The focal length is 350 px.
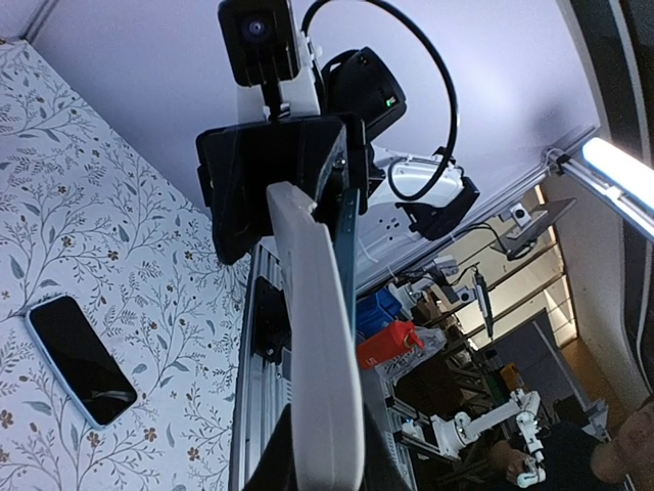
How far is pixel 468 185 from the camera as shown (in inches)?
18.13

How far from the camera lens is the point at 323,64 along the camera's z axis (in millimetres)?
607

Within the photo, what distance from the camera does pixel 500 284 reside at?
16.219 feet

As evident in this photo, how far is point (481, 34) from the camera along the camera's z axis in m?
0.59

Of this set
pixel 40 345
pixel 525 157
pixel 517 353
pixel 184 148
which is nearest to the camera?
pixel 40 345

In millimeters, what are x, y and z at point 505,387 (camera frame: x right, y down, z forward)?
(1778, 1432, 2902)

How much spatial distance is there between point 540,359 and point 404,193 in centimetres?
358.7

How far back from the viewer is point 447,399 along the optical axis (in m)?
2.95

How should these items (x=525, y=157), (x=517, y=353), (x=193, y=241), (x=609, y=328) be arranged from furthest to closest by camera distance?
(x=609, y=328), (x=517, y=353), (x=525, y=157), (x=193, y=241)

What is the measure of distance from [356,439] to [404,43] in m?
0.70

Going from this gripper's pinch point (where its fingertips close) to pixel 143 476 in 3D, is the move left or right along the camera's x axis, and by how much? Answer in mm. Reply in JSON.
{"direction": "left", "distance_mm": 195}

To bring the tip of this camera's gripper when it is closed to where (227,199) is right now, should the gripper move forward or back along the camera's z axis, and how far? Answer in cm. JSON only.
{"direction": "forward", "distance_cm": 4.7}

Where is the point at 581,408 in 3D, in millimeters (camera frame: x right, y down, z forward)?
(2320, 1507, 2291)

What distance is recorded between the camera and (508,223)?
0.83 meters

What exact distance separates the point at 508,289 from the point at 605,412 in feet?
9.67

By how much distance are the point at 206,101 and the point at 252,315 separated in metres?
0.42

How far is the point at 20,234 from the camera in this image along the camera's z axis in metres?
0.31

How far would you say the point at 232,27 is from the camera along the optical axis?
0.15m

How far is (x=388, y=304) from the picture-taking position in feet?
3.64

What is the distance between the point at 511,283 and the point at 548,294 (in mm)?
714

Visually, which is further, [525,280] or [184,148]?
[525,280]

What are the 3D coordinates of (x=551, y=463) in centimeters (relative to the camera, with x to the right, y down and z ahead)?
(73.1, 71.6, 79.7)

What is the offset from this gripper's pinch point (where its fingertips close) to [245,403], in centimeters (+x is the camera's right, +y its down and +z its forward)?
(-12.0, 19.7, 39.3)

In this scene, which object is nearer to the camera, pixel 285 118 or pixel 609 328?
pixel 285 118

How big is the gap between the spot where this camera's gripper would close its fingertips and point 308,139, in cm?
12.2

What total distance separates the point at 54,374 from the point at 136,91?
54.8 cm

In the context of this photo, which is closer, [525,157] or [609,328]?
[525,157]
